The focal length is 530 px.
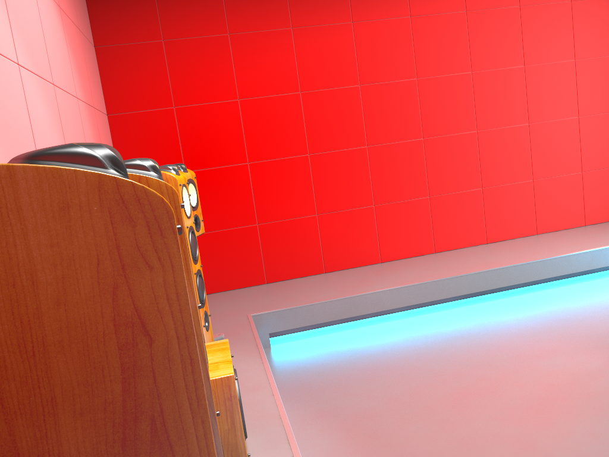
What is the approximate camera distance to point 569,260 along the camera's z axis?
397 centimetres

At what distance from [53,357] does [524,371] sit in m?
2.76

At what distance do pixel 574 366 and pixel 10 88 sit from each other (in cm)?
285

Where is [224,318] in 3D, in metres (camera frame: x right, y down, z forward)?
(-0.54, 0.61, 3.55)

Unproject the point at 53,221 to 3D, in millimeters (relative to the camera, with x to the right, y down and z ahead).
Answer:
(-195, -5, 410)

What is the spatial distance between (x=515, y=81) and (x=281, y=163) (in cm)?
219

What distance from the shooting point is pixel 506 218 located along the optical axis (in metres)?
4.72

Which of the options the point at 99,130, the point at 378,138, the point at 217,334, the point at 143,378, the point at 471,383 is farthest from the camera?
the point at 378,138

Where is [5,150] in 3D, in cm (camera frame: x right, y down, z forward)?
(-98, -26, 174)

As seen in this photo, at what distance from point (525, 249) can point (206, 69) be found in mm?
2923

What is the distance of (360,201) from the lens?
443 centimetres

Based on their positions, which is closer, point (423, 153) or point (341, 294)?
point (341, 294)

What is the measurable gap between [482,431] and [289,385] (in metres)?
1.10

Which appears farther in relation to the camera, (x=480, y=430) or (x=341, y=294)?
(x=341, y=294)

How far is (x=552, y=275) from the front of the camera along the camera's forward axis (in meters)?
3.96

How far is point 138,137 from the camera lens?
403 cm

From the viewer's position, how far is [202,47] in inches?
159

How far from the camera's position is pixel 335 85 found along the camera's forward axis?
169 inches

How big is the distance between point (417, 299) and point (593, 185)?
2.33 metres

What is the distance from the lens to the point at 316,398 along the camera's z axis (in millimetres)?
2762

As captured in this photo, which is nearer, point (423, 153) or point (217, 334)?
point (217, 334)

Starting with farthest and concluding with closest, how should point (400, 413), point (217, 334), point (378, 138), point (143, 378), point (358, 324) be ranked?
point (378, 138) > point (358, 324) > point (217, 334) > point (400, 413) > point (143, 378)

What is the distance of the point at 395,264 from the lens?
4.41 meters
